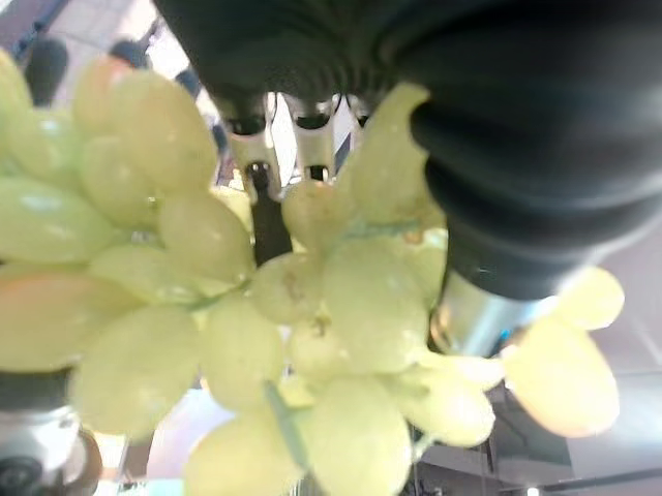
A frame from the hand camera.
(1) How far apart, point to point, are point (x=84, y=269) and point (x=146, y=262)? Give it in cm.
Solution: 1.7 cm
(2) What's the depth to point (x=246, y=456)? Give it in cm.
Solution: 8.5 cm
(3) What is the depth value of point (x=298, y=479)? Give it in cm.
Solution: 8.3 cm
(4) Measure point (x=246, y=456) to point (x=298, y=479), straight line. Give it in cm.
Solution: 1.5 cm
(5) Where along the depth axis is point (x=146, y=262), counting from the camera? Give it in cm.
Solution: 9.4 cm
(6) In this photo, does point (x=84, y=269) lie less than 20 cm from the point the shot was taken from? Answer yes or no.
Solution: yes
(7) Work out how far point (x=465, y=132) is from the camera's viewpoint. Give it in cm.
Solution: 4.9 cm
(8) What depth does the camera see point (x=48, y=204) at? Give it in cm.
Solution: 8.8 cm
